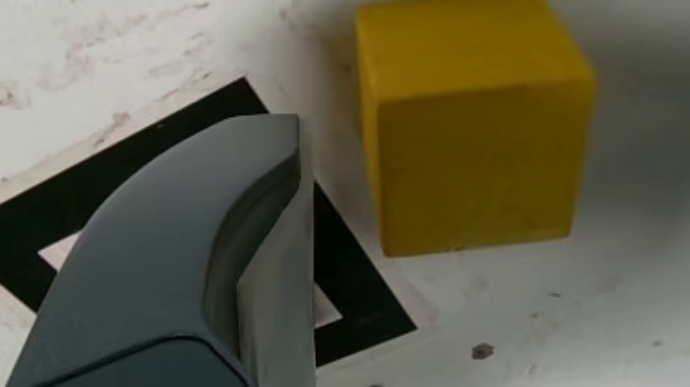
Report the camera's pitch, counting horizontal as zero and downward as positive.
50°
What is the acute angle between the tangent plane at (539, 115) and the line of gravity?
85°
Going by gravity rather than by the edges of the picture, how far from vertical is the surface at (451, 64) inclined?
2°
